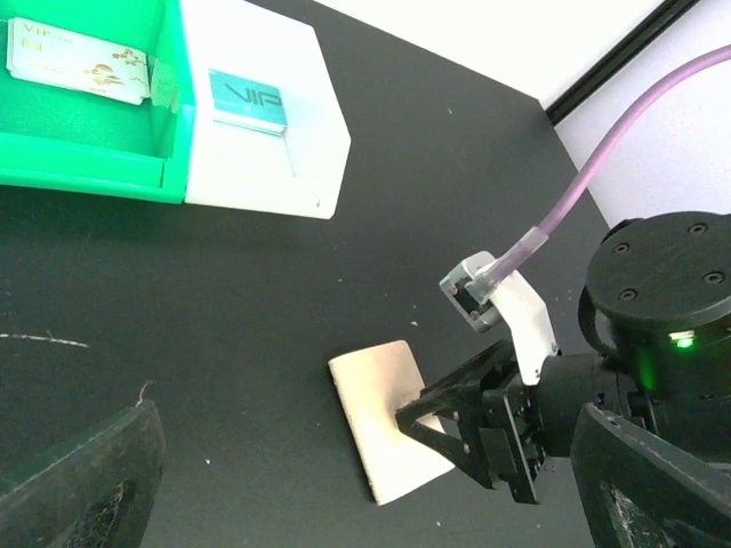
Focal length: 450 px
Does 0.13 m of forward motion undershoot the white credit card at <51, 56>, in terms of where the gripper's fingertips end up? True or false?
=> true
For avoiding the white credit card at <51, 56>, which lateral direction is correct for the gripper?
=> right
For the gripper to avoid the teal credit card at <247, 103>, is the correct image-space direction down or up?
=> down
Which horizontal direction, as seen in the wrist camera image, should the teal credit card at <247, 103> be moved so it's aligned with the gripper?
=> right
